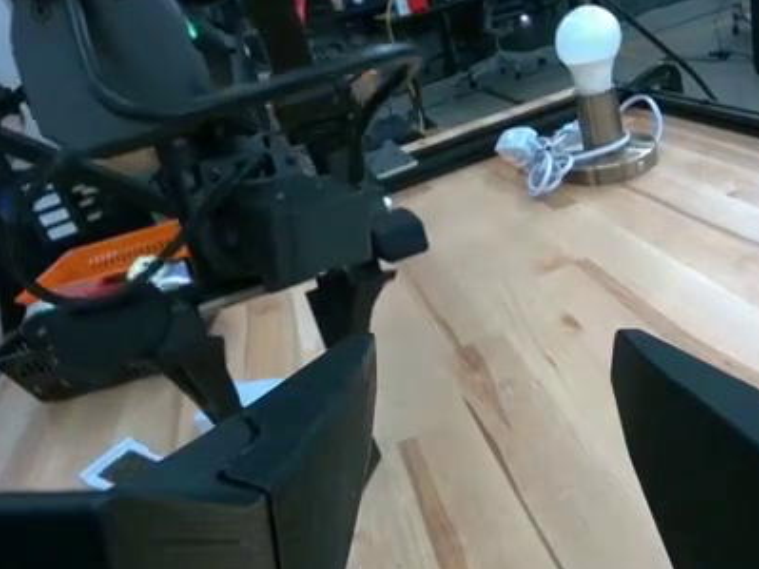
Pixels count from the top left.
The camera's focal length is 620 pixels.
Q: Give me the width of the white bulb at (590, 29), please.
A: ~5.8 cm.
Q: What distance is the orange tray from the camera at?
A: ~61.8 cm.
